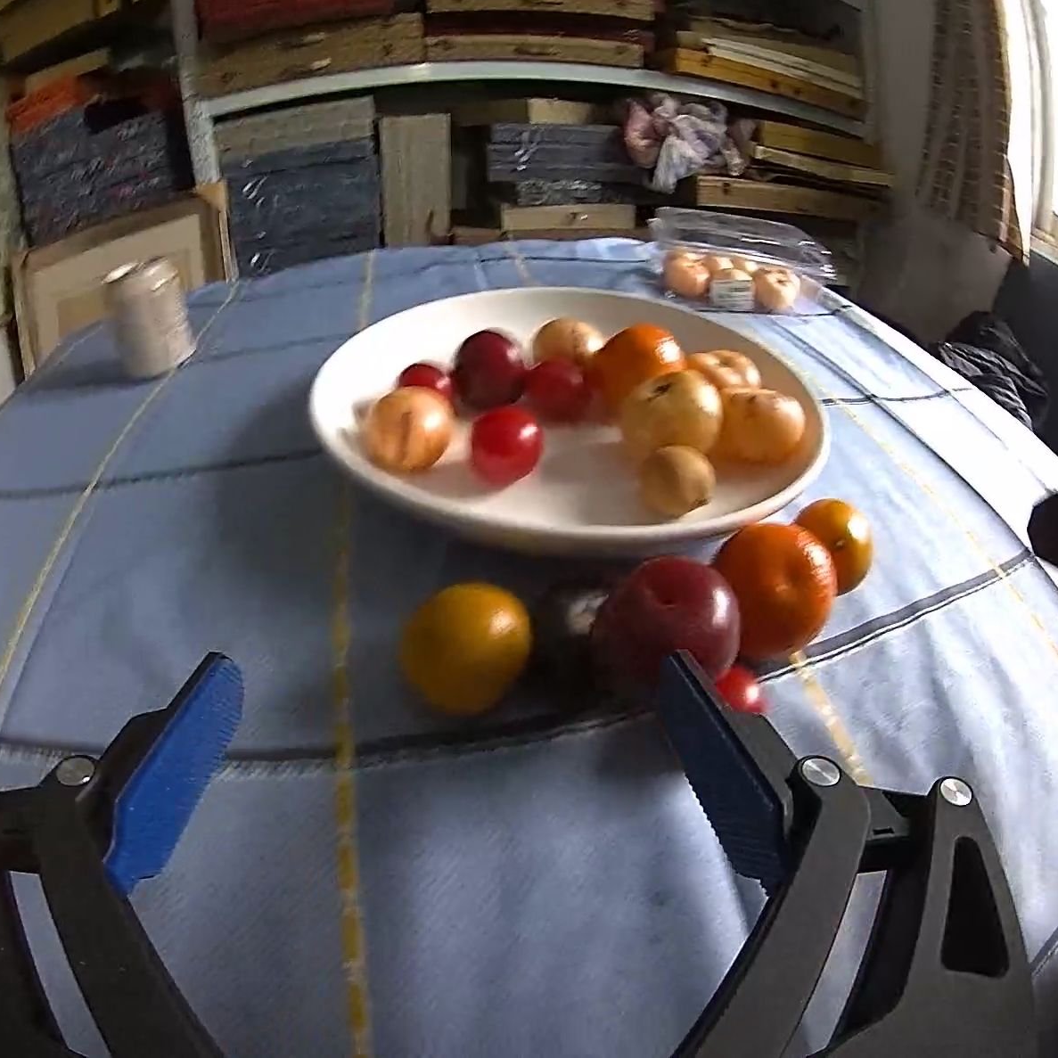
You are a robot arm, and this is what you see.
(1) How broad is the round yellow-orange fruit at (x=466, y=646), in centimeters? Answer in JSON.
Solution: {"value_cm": 3.4}
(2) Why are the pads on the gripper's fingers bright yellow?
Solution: They aren't yellow; they're blue
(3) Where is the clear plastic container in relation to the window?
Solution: The clear plastic container is on the table, to the left of the window.
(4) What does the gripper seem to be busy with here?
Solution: Sorting or picking up fruit
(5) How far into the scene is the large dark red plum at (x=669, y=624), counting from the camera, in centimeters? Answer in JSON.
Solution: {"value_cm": 13.1}
